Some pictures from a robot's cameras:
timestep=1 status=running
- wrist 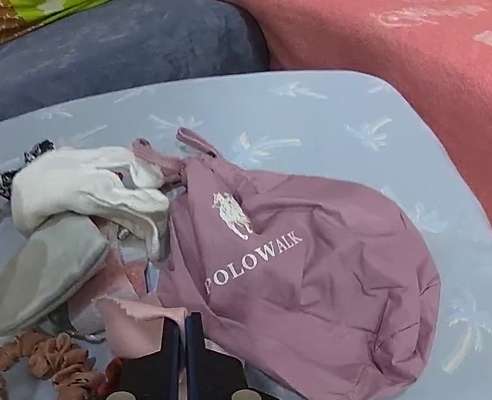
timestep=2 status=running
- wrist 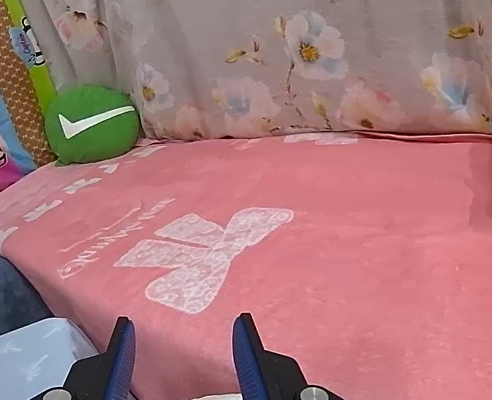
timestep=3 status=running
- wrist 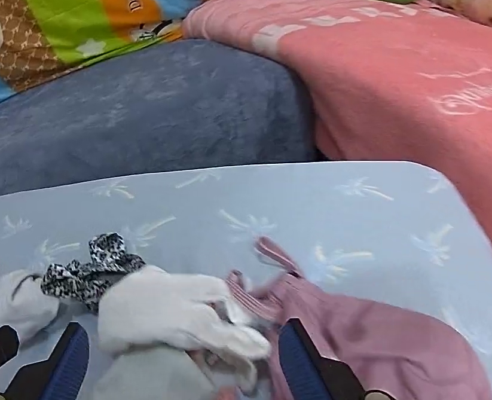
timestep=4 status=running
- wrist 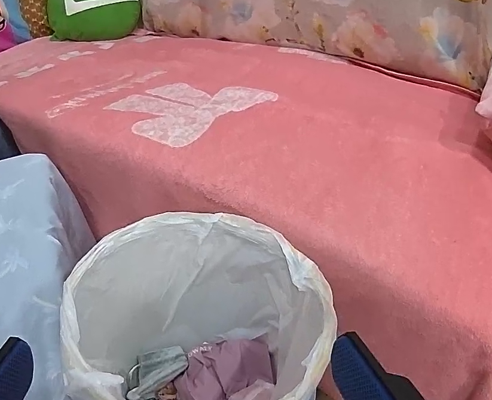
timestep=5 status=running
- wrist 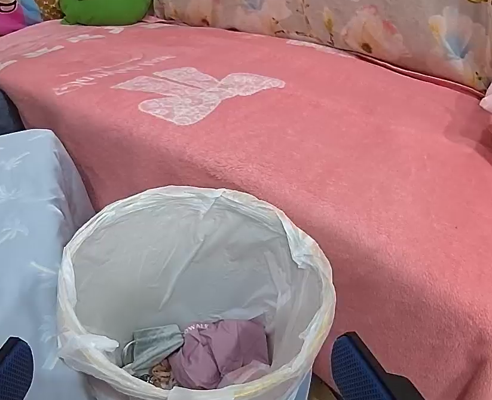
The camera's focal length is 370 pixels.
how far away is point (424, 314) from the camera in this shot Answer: 0.318 m
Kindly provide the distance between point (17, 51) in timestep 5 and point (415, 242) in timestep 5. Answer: 1.098 m
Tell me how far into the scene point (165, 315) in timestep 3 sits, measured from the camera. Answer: 0.197 m
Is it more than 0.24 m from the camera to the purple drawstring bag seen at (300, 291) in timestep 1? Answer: No
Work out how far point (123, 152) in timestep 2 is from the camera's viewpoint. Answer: 1.268 m
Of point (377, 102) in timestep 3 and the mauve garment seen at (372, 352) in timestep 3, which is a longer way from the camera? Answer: Point (377, 102) in timestep 3
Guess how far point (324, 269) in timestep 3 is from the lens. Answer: 0.276 m
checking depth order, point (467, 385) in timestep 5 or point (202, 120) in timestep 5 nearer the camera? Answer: Point (467, 385) in timestep 5
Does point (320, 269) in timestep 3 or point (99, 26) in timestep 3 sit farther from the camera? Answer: Point (99, 26) in timestep 3
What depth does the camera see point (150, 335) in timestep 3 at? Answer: 0.193 m
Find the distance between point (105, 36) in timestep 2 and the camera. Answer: 1.124 m
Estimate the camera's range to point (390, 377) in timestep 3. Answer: 0.167 m
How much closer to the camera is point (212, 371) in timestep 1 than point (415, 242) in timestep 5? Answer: 0.257 m
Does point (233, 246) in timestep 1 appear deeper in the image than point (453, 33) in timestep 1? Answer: No
